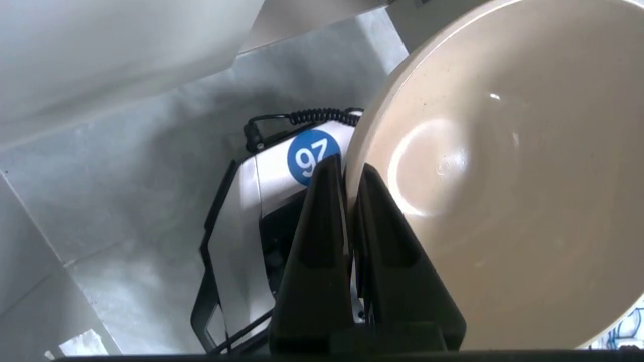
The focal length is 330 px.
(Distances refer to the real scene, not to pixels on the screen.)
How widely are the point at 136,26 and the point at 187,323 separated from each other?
64.0 centimetres

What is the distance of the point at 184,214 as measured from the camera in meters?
0.66

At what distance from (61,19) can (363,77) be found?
2.219ft

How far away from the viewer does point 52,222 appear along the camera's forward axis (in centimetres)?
57.9

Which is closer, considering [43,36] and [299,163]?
[43,36]

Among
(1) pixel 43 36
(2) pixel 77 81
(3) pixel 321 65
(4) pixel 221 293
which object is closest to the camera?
(1) pixel 43 36

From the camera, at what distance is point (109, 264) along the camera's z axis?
2.031ft

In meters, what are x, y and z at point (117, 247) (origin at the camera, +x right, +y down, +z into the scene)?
(-0.391, 0.120, 0.620)

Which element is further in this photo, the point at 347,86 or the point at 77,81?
the point at 347,86

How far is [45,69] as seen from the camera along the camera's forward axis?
256mm

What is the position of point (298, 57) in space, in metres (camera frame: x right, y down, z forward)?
(-0.051, -0.281, 0.719)

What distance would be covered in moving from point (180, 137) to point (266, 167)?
262 mm

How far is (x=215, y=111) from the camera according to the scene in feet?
2.20

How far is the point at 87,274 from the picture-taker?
0.61m

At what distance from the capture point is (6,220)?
0.51 metres

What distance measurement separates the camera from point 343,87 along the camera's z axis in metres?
0.78

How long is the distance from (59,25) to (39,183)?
1.640 feet

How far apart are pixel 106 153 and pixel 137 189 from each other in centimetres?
8.4

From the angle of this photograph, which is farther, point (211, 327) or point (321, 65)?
point (321, 65)

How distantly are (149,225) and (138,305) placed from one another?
0.17 metres

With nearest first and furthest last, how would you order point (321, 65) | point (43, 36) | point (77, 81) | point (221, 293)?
point (43, 36)
point (77, 81)
point (221, 293)
point (321, 65)

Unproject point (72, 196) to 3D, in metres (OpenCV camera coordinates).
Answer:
(-0.450, 0.021, 0.585)

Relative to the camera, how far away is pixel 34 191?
22.05 inches
